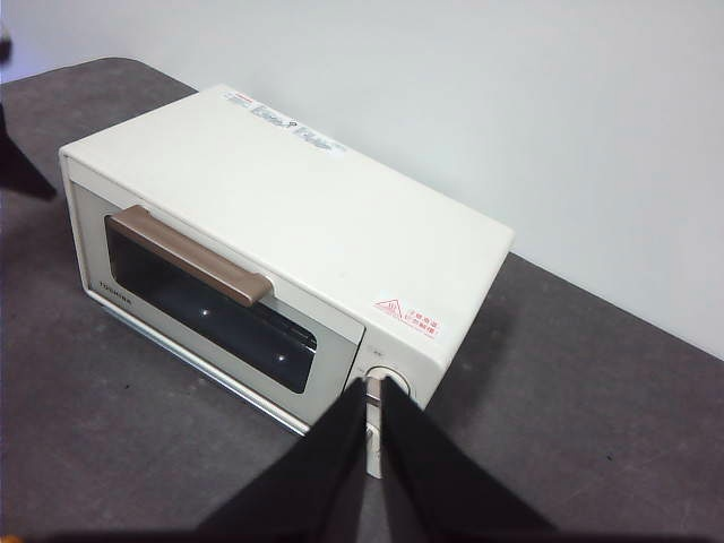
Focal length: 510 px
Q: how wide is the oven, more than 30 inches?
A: No
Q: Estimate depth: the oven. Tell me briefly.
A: 18.2 inches.
